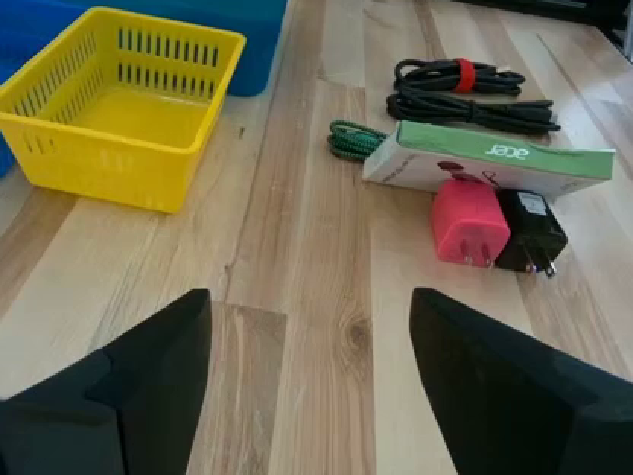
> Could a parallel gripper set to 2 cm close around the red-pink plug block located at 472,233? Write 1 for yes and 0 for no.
0
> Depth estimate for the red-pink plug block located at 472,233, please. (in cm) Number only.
27.2
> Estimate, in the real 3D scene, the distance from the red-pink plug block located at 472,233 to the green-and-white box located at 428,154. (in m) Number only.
0.052
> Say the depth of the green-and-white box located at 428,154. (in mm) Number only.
260
